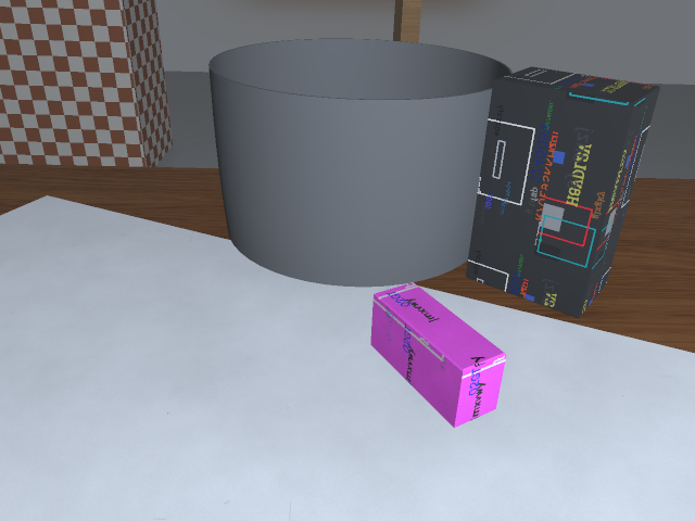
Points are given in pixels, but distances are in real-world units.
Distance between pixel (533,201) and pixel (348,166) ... 4.3in
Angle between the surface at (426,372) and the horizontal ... 90 degrees
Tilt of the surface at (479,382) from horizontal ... 90 degrees
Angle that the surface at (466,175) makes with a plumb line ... 1 degree
